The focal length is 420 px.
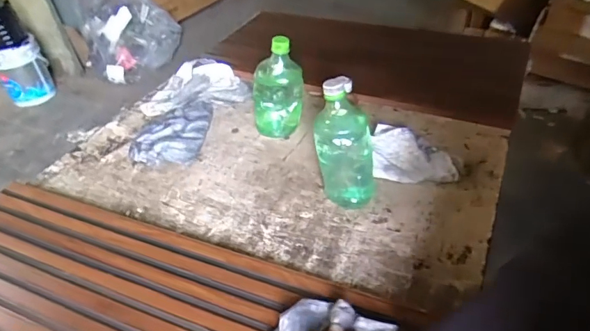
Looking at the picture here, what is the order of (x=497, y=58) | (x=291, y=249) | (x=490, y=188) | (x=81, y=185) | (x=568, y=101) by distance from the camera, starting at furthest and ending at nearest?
(x=568, y=101) > (x=497, y=58) > (x=81, y=185) > (x=490, y=188) > (x=291, y=249)

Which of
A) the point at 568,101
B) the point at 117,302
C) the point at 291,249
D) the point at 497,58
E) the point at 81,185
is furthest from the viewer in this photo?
the point at 568,101

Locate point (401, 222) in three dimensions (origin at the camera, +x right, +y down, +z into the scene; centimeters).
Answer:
(16.7, 9.0, 64.9)

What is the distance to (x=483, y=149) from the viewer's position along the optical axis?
77.0 cm

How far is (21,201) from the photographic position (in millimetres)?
720

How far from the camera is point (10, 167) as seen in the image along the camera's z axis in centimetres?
225.1

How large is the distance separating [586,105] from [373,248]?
2274mm

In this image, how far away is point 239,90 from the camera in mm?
985

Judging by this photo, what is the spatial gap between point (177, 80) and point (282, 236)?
21.69 inches

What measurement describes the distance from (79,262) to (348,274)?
15.53 inches

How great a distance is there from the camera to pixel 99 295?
0.565 m

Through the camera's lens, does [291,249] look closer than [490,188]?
Yes

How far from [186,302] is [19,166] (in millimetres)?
2199

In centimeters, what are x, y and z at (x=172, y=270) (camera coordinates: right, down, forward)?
(-17.4, 15.0, 59.1)

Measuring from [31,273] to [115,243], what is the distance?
119mm

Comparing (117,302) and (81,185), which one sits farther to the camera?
(81,185)

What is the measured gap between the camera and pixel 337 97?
588mm

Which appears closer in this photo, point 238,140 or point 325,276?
point 325,276

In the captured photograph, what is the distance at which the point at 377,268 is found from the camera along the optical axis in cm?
58.3

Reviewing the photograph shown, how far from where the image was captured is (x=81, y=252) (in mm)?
629

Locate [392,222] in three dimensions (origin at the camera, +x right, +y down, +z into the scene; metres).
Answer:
(0.153, 0.090, 0.650)

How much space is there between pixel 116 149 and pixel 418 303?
0.641m

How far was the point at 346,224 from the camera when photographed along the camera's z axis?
0.654 m
